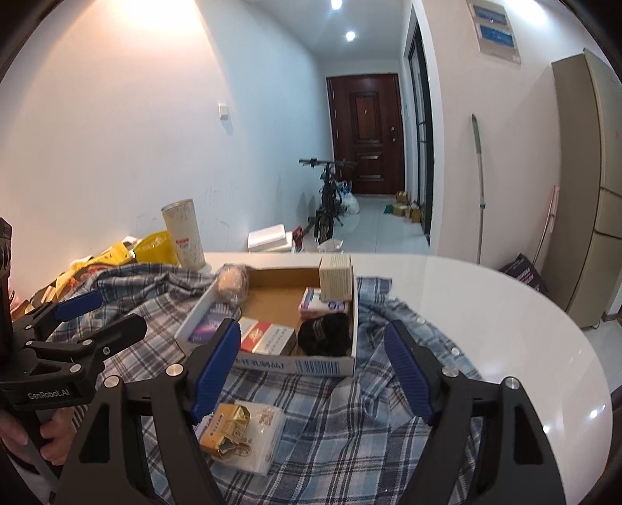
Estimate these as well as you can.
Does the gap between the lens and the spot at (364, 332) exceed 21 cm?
yes
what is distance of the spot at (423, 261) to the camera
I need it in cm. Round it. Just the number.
48
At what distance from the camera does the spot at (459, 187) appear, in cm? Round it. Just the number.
117
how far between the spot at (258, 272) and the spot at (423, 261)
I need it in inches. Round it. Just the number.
14
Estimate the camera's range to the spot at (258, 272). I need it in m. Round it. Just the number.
0.42
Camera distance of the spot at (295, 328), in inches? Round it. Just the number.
13
